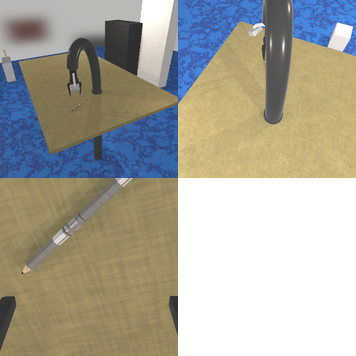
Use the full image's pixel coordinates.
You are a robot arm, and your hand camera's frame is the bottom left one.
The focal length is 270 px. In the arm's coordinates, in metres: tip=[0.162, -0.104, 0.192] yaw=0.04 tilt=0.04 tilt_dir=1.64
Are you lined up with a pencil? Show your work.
Pencil: at (89, 210)
Where the gripper would land: (95, 214)
Gap right in the image ≈ -0.004 m
Gap up in the image ≈ 0.006 m
Image right, in the arm's axes = (cos(yaw), sin(yaw)) = (cos(0.04), sin(0.04)) = (0.999, 0.040)
Image up, in the arm's axes = (-sin(yaw), cos(yaw)) = (-0.040, 0.999)
Move = gap right × image right + gap up × image up = -0.004 × (0.999, 0.040) + 0.006 × (-0.040, 0.999) = (-0.004, 0.006) m
New position = tip + move = (0.162, -0.104) + (-0.004, 0.006) = (0.158, -0.098) m
Distance to move = √((-0.004)² + 0.006²) = 0.007 m
Lined up (within 0.02 m)? 0.007 < 0.02, so yes
